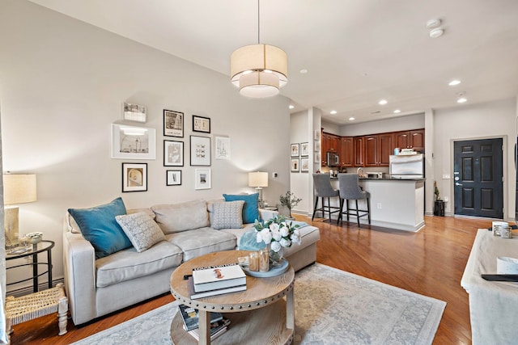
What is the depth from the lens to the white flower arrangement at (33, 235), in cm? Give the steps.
Opposite edges: (24, 235), (42, 235)
Real span across the view ≈ 16.0 cm
Span in the image = 42 - 24 = 18 px
Focal length ≈ 240 px
Distance from the camera = focal length × real span / span in the image = 240 × 16.0 / 18 = 213.3 cm
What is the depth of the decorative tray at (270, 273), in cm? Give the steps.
Opposite edges: (245, 274), (289, 264)
Real span across the view ≈ 31.7 cm
Span in the image = √((289 - 245)² + (274 - 264)²) = 45 px
Distance from the camera = focal length × real span / span in the image = 240 × 31.7 / 45 = 169.1 cm
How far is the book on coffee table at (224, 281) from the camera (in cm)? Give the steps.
Opposite edges: (192, 281), (244, 273)
Real span across the view ≈ 33.0 cm
Span in the image = √((244 - 192)² + (281 - 273)²) = 53 px
Distance from the camera = focal length × real span / span in the image = 240 × 33.0 / 53 = 149.4 cm
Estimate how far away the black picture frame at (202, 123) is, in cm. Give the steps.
Opposite edges: (192, 124), (211, 124)
Real span across the view ≈ 29.3 cm
Span in the image = 211 - 192 = 19 px
Distance from the camera = focal length × real span / span in the image = 240 × 29.3 / 19 = 370.1 cm
